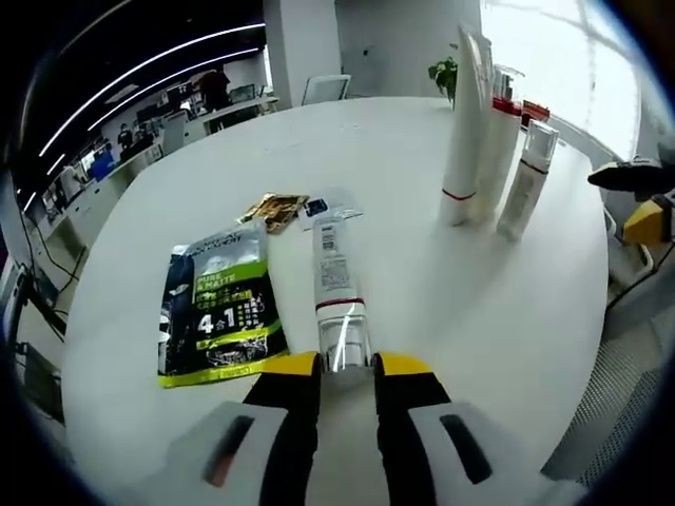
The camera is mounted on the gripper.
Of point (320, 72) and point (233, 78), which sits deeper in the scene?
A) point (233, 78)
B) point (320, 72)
A)
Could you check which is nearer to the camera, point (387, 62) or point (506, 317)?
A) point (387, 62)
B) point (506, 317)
B)
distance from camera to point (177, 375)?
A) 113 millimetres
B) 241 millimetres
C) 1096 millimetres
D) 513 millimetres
A)
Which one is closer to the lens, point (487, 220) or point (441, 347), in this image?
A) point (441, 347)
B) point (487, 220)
A)
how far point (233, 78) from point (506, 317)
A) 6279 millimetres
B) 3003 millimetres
A)
